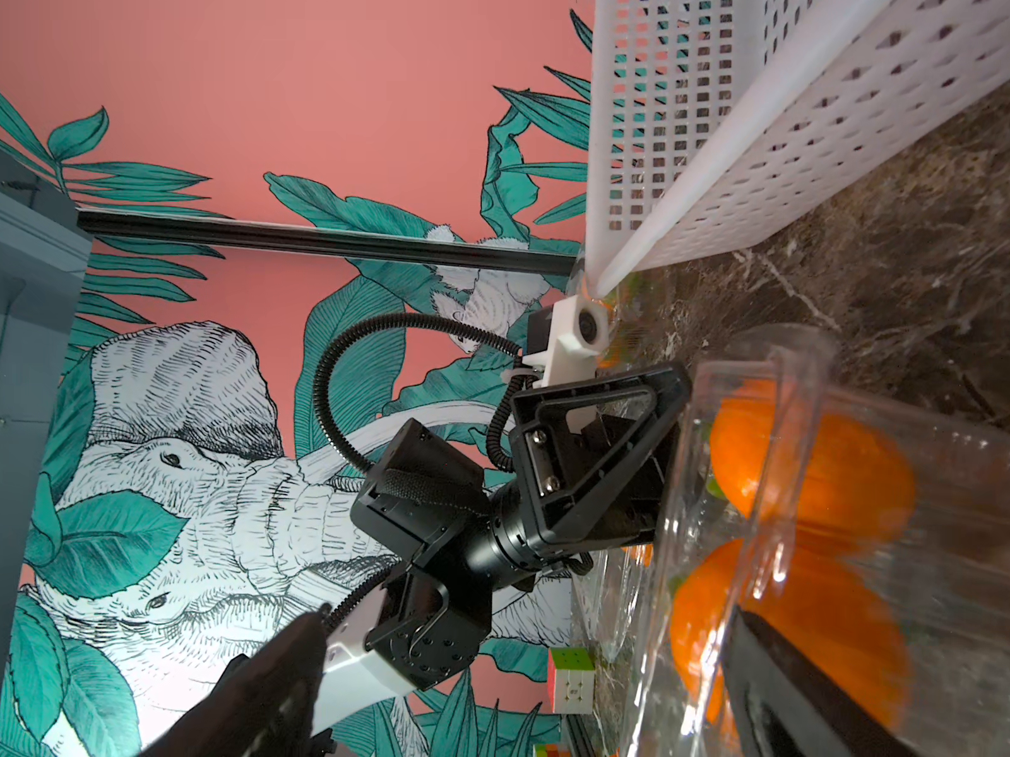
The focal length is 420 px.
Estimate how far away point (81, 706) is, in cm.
70.5
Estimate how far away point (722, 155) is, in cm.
12.5
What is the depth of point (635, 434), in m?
0.166
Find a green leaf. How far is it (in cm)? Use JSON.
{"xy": [121, 532], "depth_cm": 73.9}
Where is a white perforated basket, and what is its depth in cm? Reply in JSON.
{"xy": [752, 101], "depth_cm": 10.9}
